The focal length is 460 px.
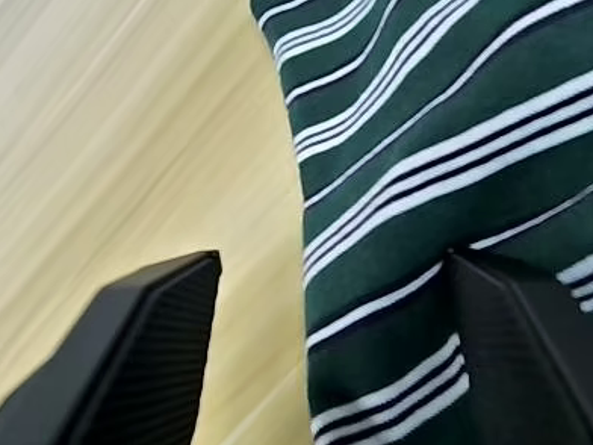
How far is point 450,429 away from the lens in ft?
0.270

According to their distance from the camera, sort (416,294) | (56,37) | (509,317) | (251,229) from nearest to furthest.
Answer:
(509,317), (416,294), (251,229), (56,37)

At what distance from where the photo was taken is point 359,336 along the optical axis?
0.092m

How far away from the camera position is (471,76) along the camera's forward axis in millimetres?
101

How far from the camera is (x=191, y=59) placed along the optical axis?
19.2cm

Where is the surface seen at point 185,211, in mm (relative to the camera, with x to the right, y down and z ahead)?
(-39, -4, 161)

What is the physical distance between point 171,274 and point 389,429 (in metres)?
0.051

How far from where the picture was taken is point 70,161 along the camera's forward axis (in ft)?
0.693

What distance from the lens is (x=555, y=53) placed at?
0.289 ft

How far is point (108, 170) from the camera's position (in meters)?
0.193

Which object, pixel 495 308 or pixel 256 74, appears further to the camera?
pixel 256 74

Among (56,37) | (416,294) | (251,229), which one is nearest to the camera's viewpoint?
(416,294)

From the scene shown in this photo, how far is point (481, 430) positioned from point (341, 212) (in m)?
0.058

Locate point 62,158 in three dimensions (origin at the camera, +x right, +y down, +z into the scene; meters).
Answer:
(-0.109, -0.030, 0.216)

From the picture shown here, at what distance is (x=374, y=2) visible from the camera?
0.432ft

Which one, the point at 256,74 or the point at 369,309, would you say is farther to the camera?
the point at 256,74

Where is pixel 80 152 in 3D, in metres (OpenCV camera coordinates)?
(-0.097, -0.032, 0.209)

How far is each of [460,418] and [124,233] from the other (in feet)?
0.445

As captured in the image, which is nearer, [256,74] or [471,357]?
[471,357]

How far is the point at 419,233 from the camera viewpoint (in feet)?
0.314

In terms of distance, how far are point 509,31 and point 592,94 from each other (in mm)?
24

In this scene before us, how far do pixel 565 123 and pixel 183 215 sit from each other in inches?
4.63

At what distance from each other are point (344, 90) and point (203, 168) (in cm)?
5.9
